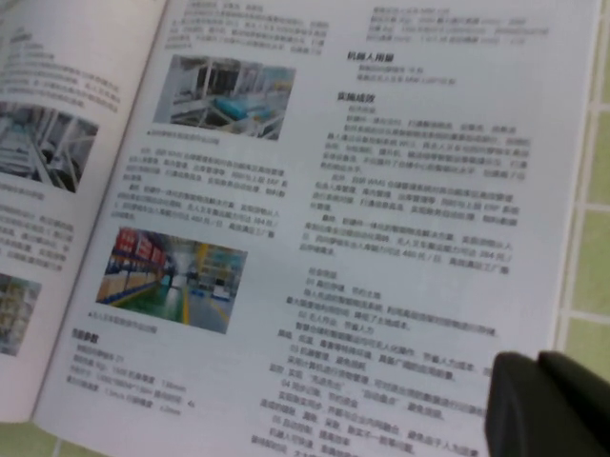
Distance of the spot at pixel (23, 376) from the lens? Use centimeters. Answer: 26.0 cm.
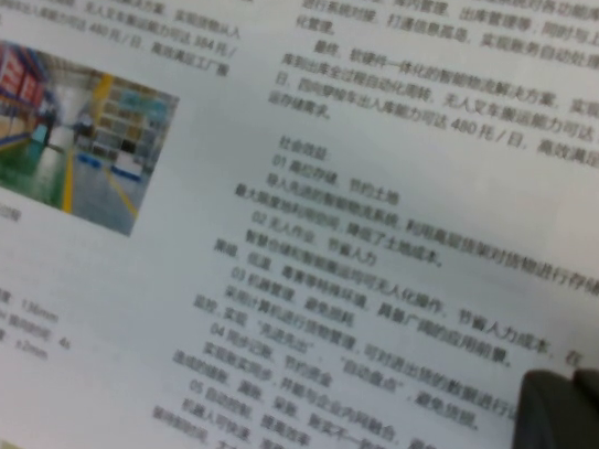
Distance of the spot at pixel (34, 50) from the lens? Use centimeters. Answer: 18.2 cm.
